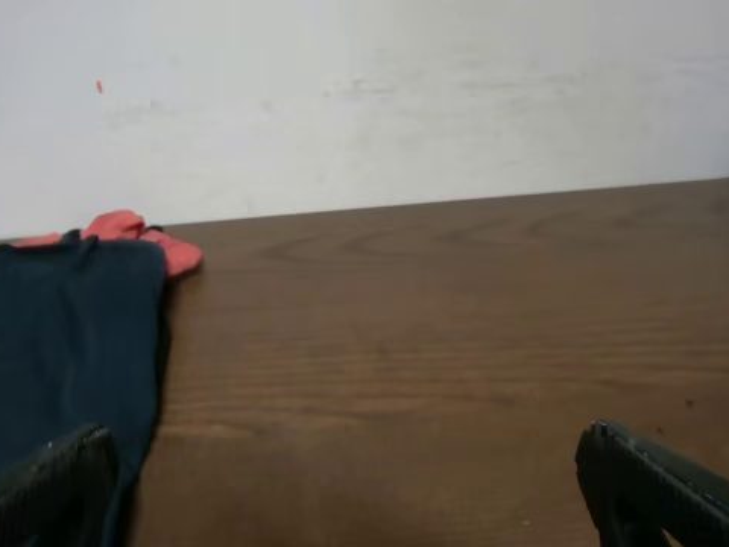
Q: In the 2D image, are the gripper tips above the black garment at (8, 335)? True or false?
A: False.
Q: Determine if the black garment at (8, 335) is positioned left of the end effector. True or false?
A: True
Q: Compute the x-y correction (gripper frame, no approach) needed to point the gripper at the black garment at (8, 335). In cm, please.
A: You'd move 26.0 centimetres to the left and 13.4 centimetres down.
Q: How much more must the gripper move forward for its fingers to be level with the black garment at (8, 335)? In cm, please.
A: I'd say 24.3 centimetres.
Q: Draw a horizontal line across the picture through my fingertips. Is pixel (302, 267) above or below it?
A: Pixel (302, 267) appears above the fingertips in the picture.
